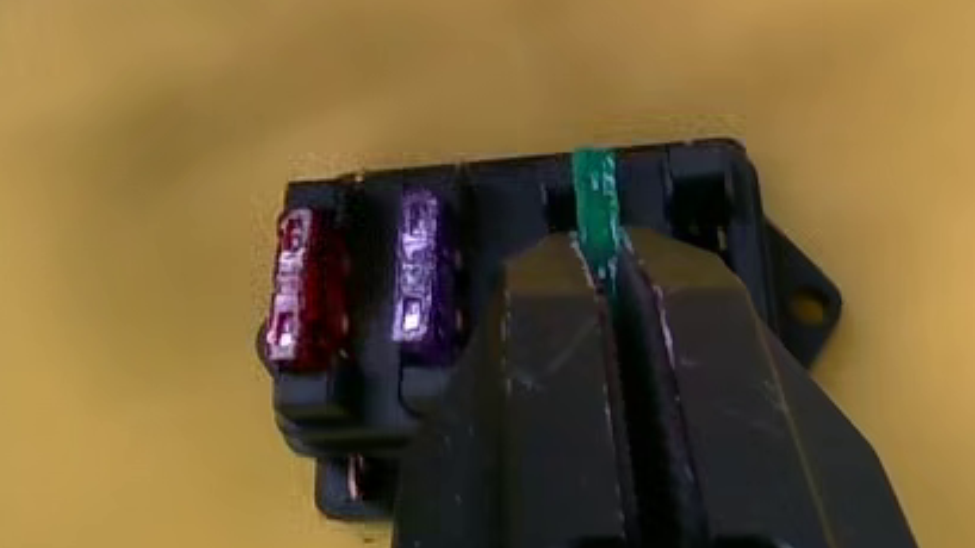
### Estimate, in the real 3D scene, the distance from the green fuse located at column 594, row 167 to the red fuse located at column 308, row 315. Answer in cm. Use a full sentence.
Measured in 3D, the distance from the green fuse located at column 594, row 167 to the red fuse located at column 308, row 315 is 4 cm.

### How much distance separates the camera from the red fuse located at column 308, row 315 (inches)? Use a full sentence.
The red fuse located at column 308, row 315 sits 5 in from the camera.

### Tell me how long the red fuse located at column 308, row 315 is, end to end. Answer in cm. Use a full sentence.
The longest measurement of the red fuse located at column 308, row 315 is around 2 cm.

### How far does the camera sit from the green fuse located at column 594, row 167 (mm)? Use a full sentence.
Relative to the camera, the green fuse located at column 594, row 167 sits at a depth of 114 mm.

